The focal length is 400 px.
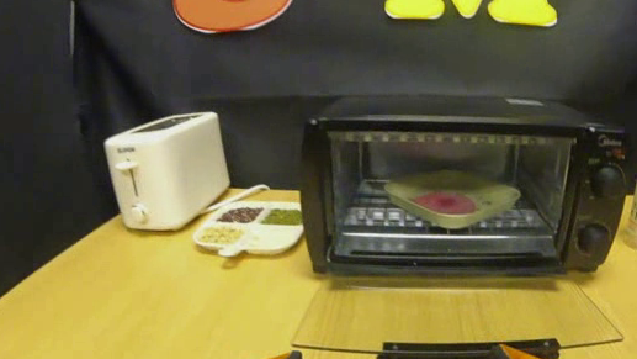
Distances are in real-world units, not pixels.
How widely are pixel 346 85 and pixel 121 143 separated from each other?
403 mm

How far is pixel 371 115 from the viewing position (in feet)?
1.18

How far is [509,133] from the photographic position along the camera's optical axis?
32.3 cm

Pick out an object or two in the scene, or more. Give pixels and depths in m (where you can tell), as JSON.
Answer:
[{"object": "bench", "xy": [112, 331], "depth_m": 0.340}, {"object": "glass oven door", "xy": [457, 315]}]

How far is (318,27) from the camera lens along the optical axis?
0.68 metres

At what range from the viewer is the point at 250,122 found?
0.75 m

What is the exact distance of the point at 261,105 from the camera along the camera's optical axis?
0.73 meters

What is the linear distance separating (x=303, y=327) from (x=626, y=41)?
79.4 cm

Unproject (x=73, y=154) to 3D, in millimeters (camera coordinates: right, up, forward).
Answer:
(-543, 63, 736)

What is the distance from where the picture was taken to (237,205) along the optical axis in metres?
0.60

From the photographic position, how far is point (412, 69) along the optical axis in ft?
2.19

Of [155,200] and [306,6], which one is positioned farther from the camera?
[306,6]

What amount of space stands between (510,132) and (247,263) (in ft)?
1.12

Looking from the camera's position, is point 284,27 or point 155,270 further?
point 284,27

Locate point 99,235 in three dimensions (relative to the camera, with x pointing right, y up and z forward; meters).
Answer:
(-0.358, -0.094, 0.556)

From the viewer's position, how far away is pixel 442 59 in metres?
0.65

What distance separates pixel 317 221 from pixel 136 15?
677 mm

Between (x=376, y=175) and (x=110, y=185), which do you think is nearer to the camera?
(x=376, y=175)
